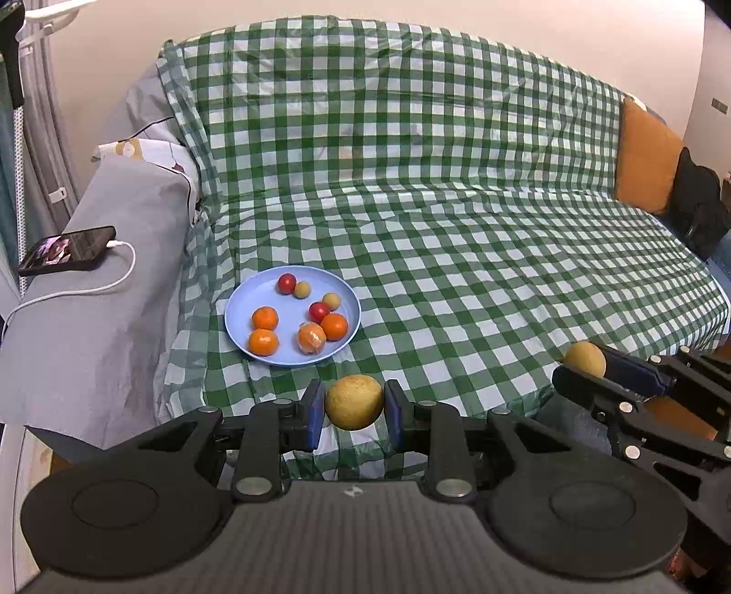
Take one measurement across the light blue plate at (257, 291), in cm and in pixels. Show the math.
Real size ≈ 19.3 cm
Edges: (224, 316), (360, 316)
Size in the image = 360 − 224 = 136 px
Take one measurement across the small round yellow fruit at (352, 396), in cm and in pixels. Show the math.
Real size ≈ 2.3 cm
Edges: (349, 376), (358, 429)
Size in the image = √((358 − 349)² + (429 − 376)²) = 54 px
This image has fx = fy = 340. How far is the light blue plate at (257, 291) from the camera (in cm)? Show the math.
Depth = focal length × real size / size in the image = 340 × 19.3 / 136 = 48.2 cm
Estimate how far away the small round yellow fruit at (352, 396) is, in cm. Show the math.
Depth = focal length × real size / size in the image = 340 × 2.3 / 54 = 14.5 cm
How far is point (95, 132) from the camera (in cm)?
67.7
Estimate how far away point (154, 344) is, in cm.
37.7
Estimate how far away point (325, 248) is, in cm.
61.9
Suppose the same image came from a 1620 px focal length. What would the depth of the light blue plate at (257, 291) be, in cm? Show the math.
Depth = focal length × real size / size in the image = 1620 × 19.3 / 136 = 229.9 cm
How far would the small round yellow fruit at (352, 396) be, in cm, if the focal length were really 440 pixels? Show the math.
Depth = focal length × real size / size in the image = 440 × 2.3 / 54 = 18.7 cm
